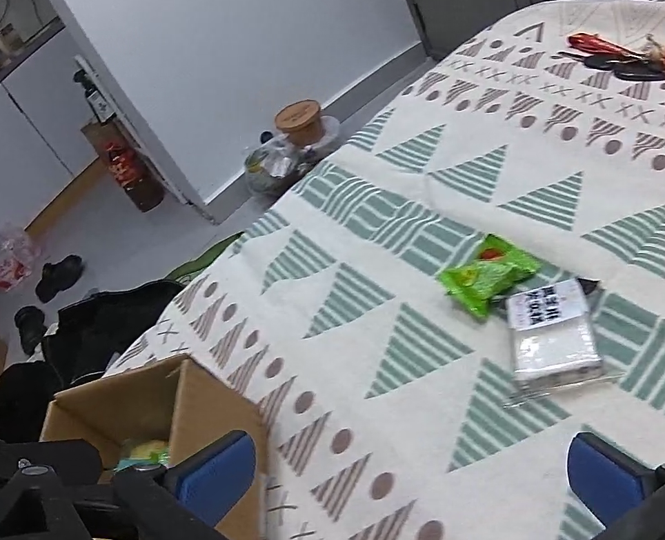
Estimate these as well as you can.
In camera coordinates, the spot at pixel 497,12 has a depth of 1.3 m.
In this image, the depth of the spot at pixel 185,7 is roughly 1.2 m.
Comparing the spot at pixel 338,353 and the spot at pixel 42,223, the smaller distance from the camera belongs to the spot at pixel 338,353.
